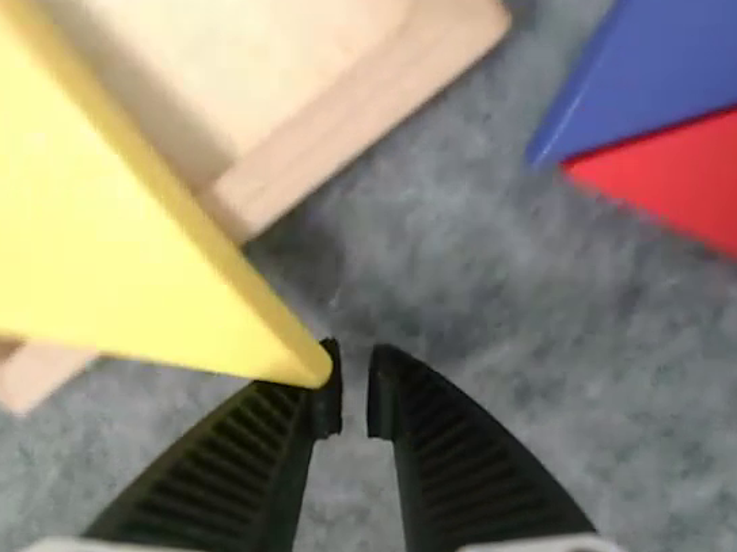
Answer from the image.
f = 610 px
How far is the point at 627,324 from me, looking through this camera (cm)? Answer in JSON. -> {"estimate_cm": 12.6}
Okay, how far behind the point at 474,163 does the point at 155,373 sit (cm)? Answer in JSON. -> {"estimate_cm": 2.6}
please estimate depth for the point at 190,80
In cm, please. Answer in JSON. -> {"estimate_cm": 10.3}
